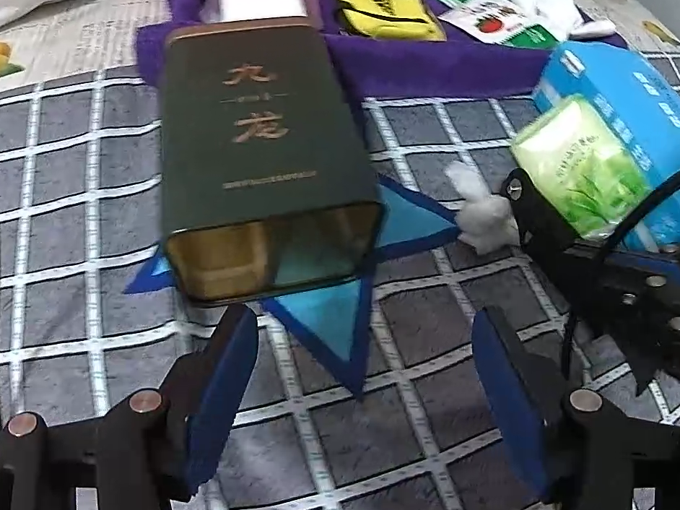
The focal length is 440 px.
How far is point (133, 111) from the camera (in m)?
0.23
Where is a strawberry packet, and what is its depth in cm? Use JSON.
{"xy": [492, 17], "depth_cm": 32.7}
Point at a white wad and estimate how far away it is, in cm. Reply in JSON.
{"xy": [481, 214], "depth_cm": 20.4}
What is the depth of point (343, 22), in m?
0.27
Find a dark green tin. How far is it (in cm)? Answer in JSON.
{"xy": [258, 162], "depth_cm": 15.0}
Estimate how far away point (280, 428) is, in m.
0.15
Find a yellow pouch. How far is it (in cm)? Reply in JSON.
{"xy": [384, 10], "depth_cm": 29.7}
